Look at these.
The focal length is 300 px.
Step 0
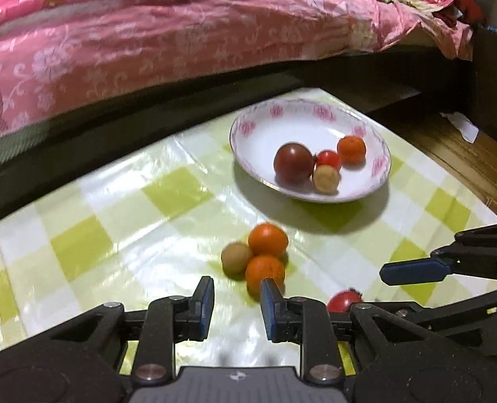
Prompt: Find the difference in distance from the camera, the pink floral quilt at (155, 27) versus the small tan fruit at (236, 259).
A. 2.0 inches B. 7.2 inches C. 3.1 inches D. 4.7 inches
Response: A.

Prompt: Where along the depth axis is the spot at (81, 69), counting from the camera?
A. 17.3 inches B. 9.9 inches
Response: B.

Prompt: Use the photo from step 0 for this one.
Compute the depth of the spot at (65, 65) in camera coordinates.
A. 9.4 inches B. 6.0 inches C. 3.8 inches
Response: A.

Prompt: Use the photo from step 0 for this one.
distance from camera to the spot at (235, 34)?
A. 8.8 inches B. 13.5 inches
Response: B.

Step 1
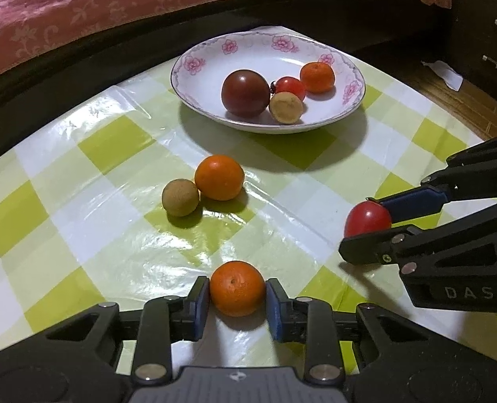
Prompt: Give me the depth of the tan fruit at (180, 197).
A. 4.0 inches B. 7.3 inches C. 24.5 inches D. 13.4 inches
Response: B.

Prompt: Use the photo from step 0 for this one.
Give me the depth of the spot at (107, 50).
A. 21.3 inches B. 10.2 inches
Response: B.

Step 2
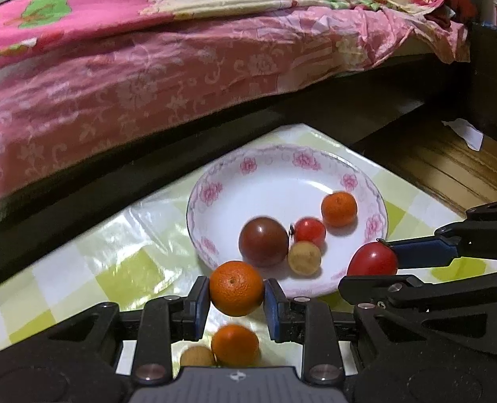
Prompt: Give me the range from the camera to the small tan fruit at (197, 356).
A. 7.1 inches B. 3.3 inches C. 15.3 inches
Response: A.

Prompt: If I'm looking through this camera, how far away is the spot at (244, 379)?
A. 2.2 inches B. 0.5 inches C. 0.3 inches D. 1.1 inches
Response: A.

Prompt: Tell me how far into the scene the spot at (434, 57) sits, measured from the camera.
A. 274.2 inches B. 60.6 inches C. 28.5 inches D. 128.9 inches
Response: C.

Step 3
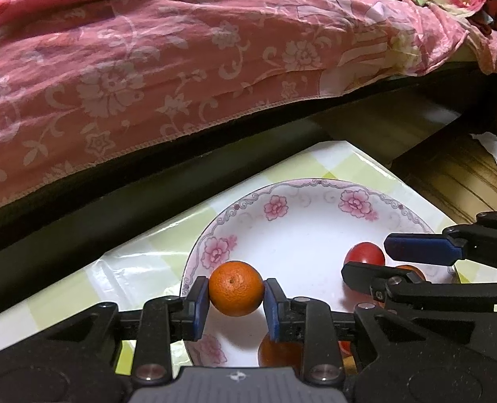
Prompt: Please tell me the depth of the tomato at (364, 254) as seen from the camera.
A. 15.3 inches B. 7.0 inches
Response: B.

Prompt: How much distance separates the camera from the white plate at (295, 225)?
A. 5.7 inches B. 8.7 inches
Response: B.

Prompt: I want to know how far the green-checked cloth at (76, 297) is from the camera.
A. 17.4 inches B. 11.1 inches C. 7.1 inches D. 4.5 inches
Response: C.

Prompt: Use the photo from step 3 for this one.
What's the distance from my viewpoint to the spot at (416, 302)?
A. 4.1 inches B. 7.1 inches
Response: A.

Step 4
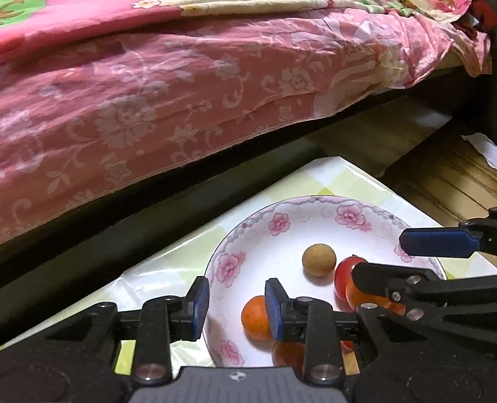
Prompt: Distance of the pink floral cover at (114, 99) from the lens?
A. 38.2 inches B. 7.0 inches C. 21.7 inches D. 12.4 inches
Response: B.

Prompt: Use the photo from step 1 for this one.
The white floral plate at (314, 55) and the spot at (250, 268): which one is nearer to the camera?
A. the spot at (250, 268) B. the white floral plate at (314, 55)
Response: A.

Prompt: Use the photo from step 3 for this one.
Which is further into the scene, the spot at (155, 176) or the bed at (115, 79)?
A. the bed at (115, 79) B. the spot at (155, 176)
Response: B.

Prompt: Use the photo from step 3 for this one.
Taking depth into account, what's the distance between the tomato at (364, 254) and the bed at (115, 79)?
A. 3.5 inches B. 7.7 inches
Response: B.

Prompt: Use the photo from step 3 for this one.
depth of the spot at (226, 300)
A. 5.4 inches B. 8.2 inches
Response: A.

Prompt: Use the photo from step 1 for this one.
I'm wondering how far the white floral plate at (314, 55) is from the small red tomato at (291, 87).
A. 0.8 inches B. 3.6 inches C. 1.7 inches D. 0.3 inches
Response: B.

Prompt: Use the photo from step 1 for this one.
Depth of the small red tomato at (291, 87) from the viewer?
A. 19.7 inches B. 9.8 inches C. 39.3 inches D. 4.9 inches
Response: B.

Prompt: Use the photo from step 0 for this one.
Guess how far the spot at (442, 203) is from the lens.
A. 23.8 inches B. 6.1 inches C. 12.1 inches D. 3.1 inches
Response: C.

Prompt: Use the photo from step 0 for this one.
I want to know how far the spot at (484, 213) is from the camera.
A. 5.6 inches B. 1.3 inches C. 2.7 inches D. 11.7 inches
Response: D.

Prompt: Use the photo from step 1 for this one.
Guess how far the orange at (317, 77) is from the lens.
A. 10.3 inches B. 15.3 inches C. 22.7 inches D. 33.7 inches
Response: A.

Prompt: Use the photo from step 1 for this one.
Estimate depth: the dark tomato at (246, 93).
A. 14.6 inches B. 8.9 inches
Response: B.

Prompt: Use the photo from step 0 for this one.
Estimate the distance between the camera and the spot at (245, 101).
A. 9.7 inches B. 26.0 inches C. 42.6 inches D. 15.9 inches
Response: D.

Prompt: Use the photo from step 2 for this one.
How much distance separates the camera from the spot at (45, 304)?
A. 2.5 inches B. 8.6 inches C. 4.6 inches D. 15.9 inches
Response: B.

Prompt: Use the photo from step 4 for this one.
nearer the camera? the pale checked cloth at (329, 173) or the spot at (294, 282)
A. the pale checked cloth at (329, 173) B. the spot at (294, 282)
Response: B.

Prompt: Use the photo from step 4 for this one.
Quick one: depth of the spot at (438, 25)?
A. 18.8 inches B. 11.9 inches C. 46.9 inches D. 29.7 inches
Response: A.

